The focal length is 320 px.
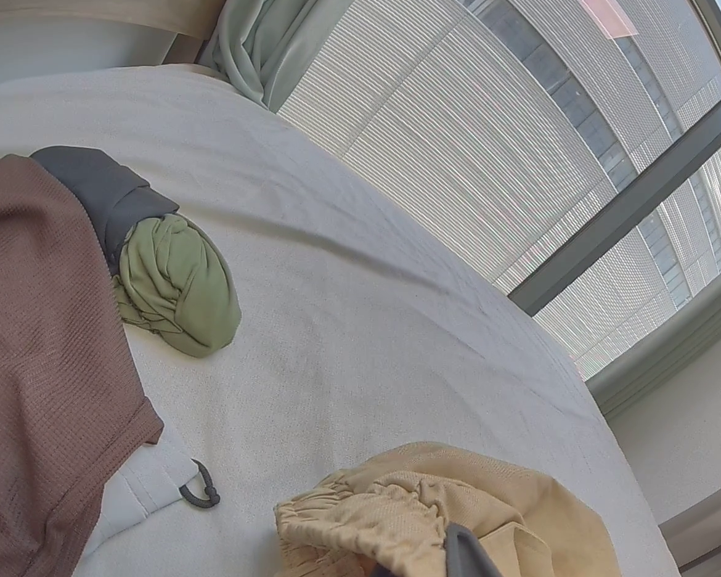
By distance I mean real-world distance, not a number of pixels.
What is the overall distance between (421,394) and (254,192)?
0.392 metres

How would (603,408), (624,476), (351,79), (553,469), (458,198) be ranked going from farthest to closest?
(603,408)
(458,198)
(351,79)
(624,476)
(553,469)

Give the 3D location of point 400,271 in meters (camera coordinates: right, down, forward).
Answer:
(0.076, -0.034, 0.631)

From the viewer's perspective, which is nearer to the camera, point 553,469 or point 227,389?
point 227,389

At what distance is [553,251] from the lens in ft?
4.391

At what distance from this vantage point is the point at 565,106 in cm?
104.8

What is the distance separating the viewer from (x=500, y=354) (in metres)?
0.665

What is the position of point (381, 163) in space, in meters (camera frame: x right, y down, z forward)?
(0.067, -0.479, 1.225)

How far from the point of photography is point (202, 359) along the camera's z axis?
24.6 cm

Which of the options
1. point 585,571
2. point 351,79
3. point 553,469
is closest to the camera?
point 585,571

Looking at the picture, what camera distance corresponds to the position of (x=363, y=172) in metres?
1.247

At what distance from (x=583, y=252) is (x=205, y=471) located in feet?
5.037

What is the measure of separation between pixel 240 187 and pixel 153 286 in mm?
290

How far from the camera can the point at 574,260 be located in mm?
1248

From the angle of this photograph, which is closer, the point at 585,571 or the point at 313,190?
the point at 585,571

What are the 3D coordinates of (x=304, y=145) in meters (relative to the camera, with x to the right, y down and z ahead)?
(-0.167, -0.410, 0.920)

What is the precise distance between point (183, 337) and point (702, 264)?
2207 mm

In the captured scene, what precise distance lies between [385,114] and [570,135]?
0.738 meters

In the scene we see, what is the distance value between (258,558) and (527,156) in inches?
56.20

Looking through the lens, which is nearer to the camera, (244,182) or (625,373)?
(244,182)

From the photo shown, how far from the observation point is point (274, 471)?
0.675ft

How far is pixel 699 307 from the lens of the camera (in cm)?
112.7

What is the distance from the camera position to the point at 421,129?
1.152m
